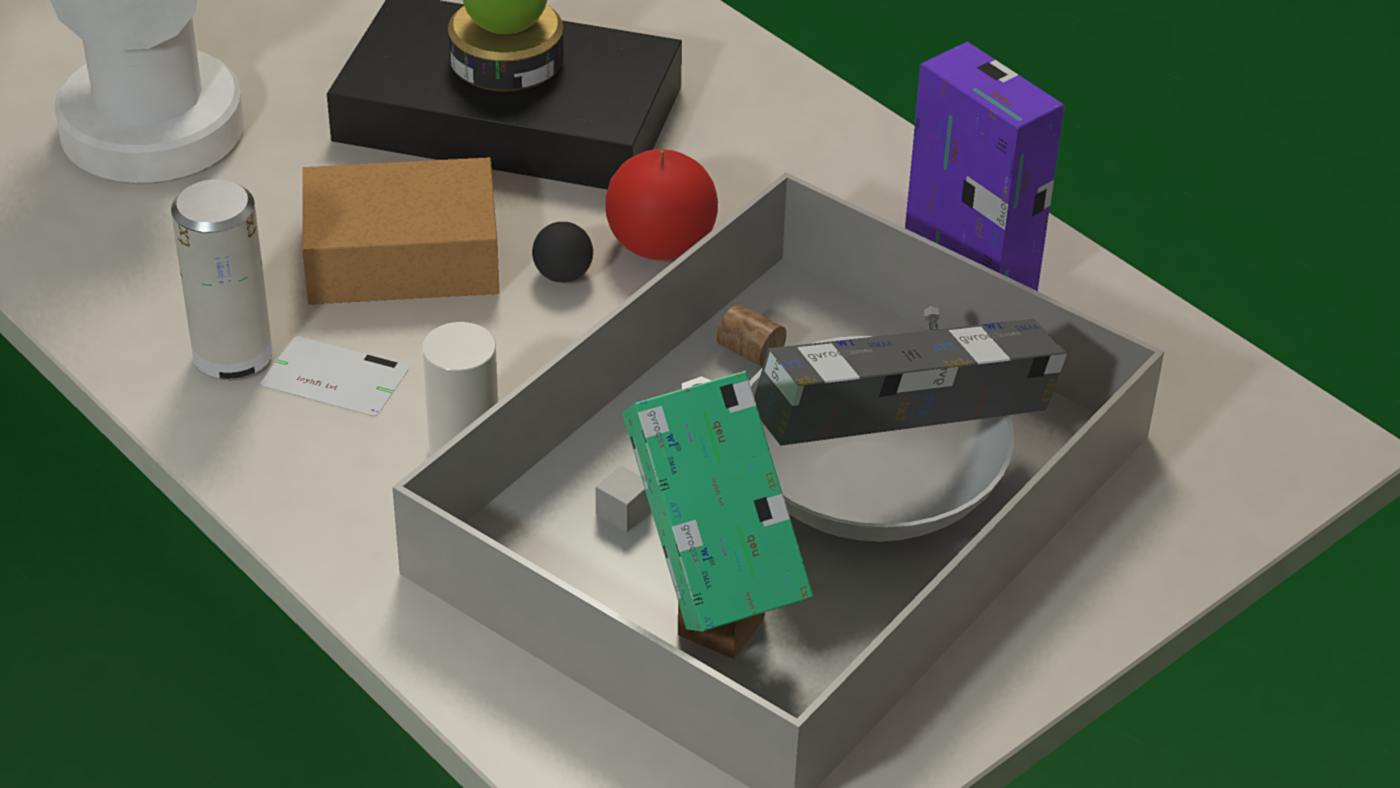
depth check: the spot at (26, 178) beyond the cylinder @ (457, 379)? yep
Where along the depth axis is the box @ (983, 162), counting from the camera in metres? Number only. 1.70
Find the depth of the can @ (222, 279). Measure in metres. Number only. 1.64
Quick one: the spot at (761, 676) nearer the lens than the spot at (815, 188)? yep
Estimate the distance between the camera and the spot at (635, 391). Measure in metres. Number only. 1.70
